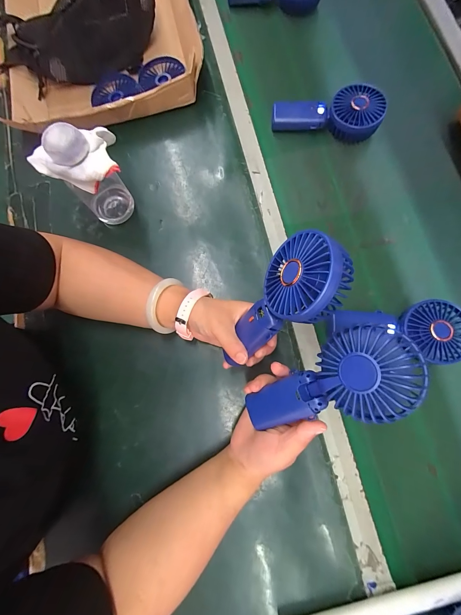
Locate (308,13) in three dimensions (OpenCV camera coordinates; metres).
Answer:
(0.153, -0.577, 0.529)

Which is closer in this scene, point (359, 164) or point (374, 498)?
point (374, 498)

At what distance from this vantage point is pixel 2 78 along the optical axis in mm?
476

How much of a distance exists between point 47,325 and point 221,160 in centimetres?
38.5

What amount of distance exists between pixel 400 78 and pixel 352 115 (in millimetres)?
236

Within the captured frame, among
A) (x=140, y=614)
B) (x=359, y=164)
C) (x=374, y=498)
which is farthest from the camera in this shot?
(x=359, y=164)

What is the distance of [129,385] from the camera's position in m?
0.389

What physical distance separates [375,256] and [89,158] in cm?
42.8

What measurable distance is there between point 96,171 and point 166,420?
32.8 cm

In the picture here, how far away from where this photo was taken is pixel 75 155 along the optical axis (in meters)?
0.307

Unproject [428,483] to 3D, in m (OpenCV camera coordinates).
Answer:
(0.293, 0.259, 0.397)

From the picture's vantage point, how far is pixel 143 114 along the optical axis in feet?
1.502

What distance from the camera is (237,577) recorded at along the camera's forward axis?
32.9cm

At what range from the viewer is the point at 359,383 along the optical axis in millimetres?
228

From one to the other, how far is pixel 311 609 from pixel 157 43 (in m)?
0.896

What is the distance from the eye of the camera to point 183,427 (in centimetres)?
37.0

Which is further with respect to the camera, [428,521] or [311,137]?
[311,137]

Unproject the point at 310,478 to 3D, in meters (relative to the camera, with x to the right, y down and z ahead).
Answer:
(0.103, 0.222, 0.348)

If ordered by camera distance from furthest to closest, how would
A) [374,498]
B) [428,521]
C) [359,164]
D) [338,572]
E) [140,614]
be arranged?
[359,164] → [374,498] → [428,521] → [338,572] → [140,614]

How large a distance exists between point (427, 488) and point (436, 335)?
23.1cm

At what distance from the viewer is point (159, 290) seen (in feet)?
1.155

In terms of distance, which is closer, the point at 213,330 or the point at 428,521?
the point at 213,330

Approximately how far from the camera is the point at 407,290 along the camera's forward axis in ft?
1.409
